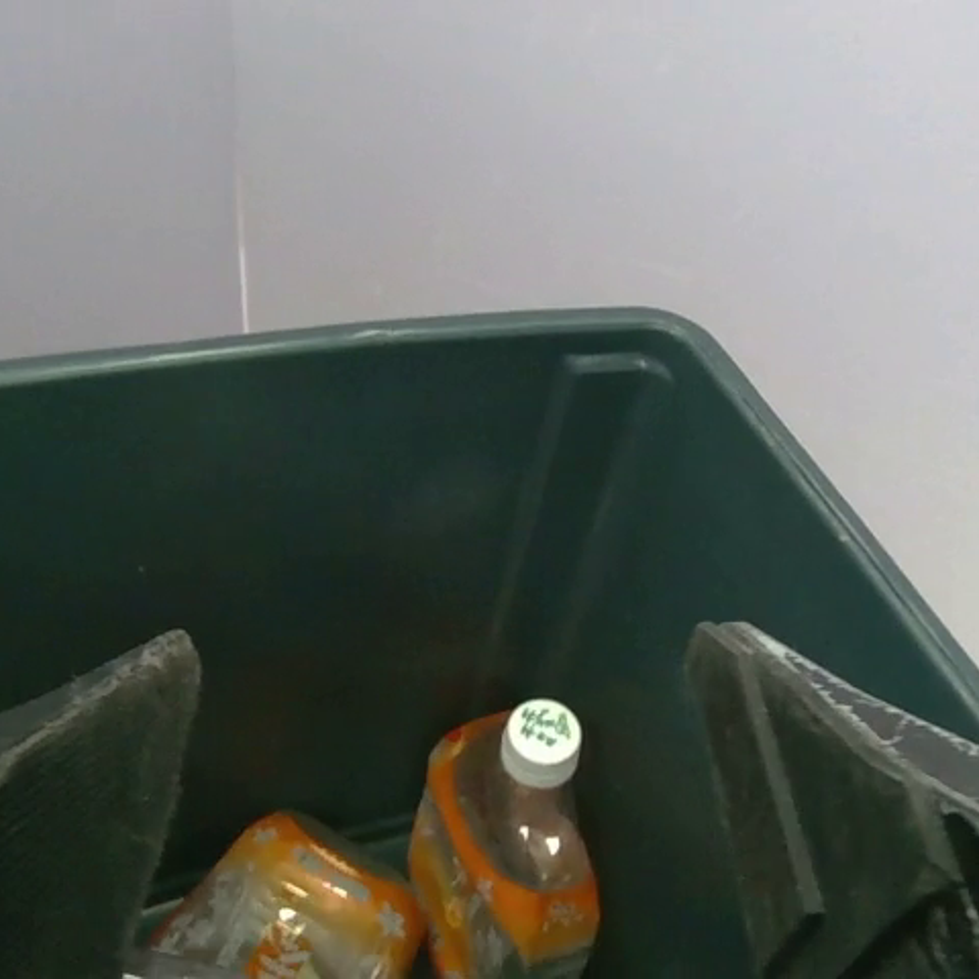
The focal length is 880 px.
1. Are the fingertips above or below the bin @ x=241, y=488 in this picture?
In the picture, the fingertips are below the bin @ x=241, y=488.
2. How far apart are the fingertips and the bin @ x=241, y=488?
Something like 17.3cm.
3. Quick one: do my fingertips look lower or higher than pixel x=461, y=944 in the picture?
In the picture, the fingertips appear higher than pixel x=461, y=944.
